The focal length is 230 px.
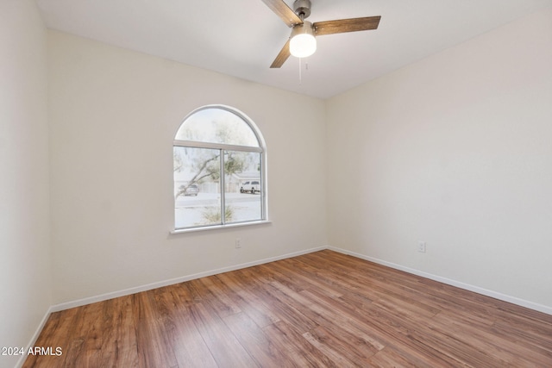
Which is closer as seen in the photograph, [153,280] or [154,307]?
[154,307]

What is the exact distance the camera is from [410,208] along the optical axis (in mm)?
2908

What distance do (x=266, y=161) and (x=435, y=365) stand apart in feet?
8.97

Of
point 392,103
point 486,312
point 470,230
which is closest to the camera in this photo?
point 486,312

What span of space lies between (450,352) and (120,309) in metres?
2.70

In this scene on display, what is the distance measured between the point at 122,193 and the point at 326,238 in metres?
3.17

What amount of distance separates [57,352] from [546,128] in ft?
13.9

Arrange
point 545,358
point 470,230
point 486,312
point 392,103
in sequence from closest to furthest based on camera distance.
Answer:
point 545,358 < point 486,312 < point 470,230 < point 392,103

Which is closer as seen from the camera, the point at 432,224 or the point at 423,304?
the point at 423,304

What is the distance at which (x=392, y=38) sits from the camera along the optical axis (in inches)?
92.0

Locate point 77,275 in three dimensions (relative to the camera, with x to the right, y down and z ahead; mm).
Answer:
(-1922, 884, 2188)

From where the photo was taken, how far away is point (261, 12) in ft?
6.46

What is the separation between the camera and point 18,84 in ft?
5.02

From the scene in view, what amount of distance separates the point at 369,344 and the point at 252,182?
7.83ft

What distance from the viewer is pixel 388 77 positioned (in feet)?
10.2

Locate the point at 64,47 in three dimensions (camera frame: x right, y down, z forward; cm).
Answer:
(-202, -130, 216)

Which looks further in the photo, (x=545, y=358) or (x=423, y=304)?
(x=423, y=304)

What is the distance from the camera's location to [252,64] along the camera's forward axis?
2.80 meters

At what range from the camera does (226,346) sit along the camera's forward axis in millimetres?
1614

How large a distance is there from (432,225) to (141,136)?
138 inches

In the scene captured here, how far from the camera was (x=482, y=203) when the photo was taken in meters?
2.31

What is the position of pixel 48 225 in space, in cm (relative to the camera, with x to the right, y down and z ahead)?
(-206, 37, 205)

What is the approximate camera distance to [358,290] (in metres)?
2.42
